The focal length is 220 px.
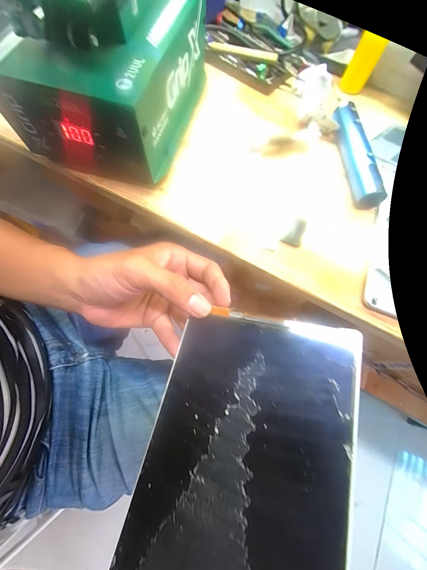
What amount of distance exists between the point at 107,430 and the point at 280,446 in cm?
28.9

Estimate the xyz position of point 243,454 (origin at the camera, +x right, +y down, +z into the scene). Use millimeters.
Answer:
(17, 95, 123)

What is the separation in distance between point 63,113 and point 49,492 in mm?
438

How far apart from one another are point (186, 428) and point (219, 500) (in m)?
0.04

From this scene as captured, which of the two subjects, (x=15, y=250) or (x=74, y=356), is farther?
(x=74, y=356)

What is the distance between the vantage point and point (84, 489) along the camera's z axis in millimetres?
283

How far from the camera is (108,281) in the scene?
0.522 ft

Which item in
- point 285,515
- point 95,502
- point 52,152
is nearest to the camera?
point 285,515

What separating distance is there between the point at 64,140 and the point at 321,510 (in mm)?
349

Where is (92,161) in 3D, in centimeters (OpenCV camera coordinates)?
(-13.5, -13.7, 24.5)

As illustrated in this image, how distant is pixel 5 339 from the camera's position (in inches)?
10.17

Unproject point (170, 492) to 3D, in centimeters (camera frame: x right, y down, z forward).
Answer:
(-2.5, 12.1, 12.8)

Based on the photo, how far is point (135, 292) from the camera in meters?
0.16

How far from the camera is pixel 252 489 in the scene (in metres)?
0.12

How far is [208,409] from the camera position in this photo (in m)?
0.14

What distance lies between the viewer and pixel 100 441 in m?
0.30

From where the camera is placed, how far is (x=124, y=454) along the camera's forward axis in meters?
0.29

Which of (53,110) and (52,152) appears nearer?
(53,110)

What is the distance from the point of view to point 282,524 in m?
0.11

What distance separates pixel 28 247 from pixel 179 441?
21.5 cm

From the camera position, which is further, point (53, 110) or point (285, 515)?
point (53, 110)

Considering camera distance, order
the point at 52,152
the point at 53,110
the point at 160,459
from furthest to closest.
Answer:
1. the point at 52,152
2. the point at 53,110
3. the point at 160,459

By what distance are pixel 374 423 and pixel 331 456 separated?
0.93 m
